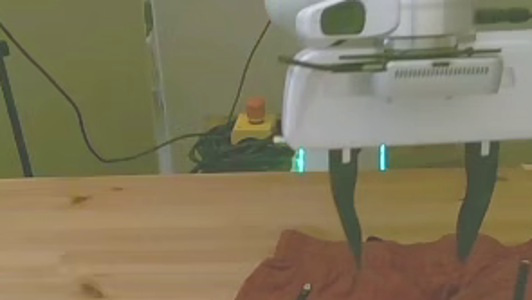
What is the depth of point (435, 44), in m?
0.502
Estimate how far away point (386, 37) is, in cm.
49.3
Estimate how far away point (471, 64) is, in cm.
52.0
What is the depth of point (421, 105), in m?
0.527
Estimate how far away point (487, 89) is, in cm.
52.5
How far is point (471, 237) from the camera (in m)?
0.566
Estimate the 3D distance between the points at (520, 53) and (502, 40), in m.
0.016
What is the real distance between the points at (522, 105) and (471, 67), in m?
0.048
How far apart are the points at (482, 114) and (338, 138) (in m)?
0.108
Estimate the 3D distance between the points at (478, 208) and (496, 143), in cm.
5.2
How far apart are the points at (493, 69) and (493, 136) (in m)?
0.049
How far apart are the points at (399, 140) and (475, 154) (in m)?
0.062
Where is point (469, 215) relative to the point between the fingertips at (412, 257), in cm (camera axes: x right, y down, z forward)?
4.0, -3.4, -2.1
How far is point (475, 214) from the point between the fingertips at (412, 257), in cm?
6.0
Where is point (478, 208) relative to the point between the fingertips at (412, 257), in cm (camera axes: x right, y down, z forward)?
4.7, -3.9, -2.2
